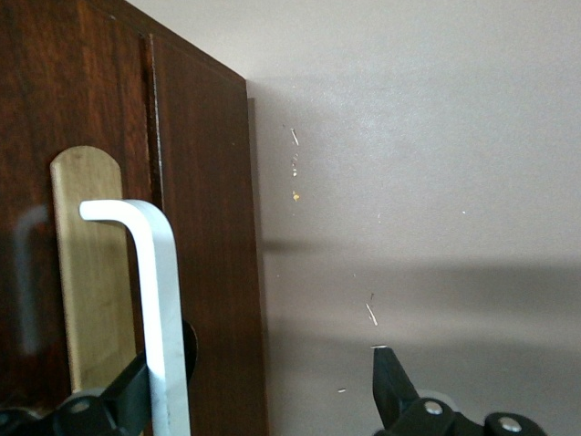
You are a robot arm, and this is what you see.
Which one is closer to the lens, point <357, 103> or point <15, 207>, in this image? point <15, 207>
Need to know if point <109, 61> is further from the camera than point <561, 156>. (yes/no) no
How far off is point <451, 268> from whoever took this picture (cm)? 23.4
In three-dimensional space, how far apart are point <317, 95> and point <357, 103> (cm)? 3.0
Along the viewing direction, how far away is point <317, 95> (cm)? 25.5
